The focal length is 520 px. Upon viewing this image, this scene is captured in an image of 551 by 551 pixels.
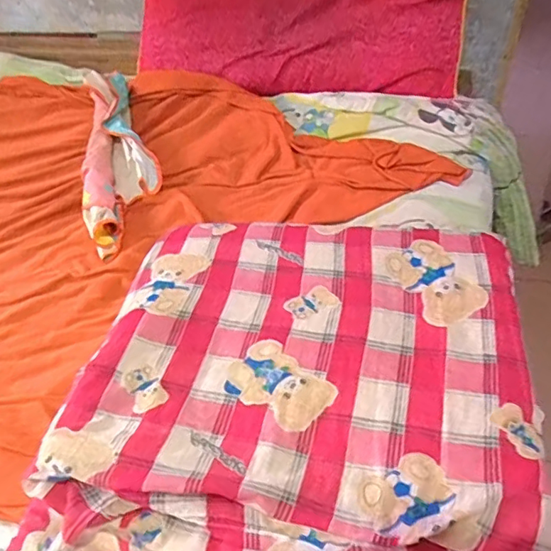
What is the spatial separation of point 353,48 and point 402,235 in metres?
0.598

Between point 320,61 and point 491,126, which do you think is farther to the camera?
point 320,61

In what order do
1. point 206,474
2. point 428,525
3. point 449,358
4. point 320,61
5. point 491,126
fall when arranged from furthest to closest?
point 320,61, point 491,126, point 449,358, point 206,474, point 428,525

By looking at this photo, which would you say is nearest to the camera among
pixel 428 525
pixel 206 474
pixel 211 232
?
pixel 428 525

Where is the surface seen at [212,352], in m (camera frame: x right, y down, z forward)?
(-0.073, 0.089, 0.603)

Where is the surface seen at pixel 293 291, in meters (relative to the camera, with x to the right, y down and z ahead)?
(0.023, 0.020, 0.654)

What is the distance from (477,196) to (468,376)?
445 millimetres

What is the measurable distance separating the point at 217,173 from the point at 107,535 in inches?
26.87

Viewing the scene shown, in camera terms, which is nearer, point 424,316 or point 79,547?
point 79,547

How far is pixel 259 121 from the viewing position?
42.73 inches

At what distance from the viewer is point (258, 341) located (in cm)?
60.8

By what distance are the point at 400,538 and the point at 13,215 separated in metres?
0.879

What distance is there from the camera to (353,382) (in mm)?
561

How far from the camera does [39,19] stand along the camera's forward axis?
1433 mm

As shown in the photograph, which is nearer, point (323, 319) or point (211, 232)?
point (323, 319)

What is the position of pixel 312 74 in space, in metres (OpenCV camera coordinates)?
(0.078, -0.430, 1.119)

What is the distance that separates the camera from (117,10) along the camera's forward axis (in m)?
1.360

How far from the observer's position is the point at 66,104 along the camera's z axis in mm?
1203

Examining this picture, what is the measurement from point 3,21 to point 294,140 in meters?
1.009

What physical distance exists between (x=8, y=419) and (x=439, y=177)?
775 mm

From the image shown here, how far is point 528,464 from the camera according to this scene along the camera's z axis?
0.488 m

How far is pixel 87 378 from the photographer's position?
0.575 m

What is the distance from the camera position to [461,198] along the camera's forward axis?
889 mm
